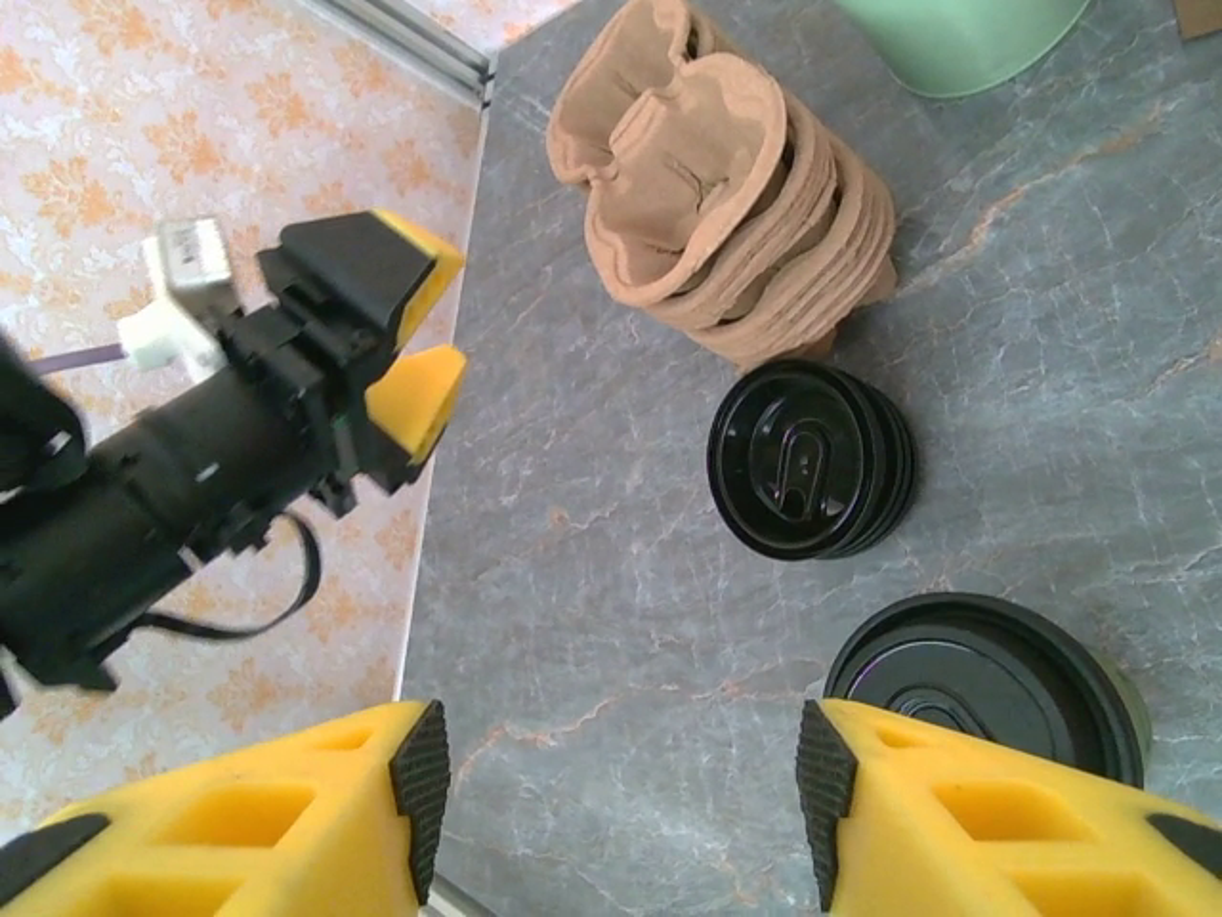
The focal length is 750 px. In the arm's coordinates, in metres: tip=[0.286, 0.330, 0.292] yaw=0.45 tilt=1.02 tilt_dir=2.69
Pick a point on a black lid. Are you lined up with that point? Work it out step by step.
Black lid: at (982, 667)
Going straight down, the gripper lands at: (1031, 696)
Offset right in the image ≈ -0.012 m
Offset up in the image ≈ 0.008 m
Image right, in the arm's axes = (cos(yaw), sin(yaw)) = (cos(0.45), sin(0.45)) = (0.900, 0.435)
Image up, in the arm's axes = (-sin(yaw), cos(yaw)) = (-0.435, 0.900)
Move = offset right × image right + offset up × image up = -0.012 × (0.900, 0.435) + 0.008 × (-0.435, 0.900) = (-0.014, 0.002) m
Target = tip + move = (0.286, 0.330) + (-0.014, 0.002) = (0.272, 0.332) m
Length of the move = √((-0.014)² + 0.002²) = 0.014 m
Lined up (within 0.02 m)? 0.014 < 0.02, so yes
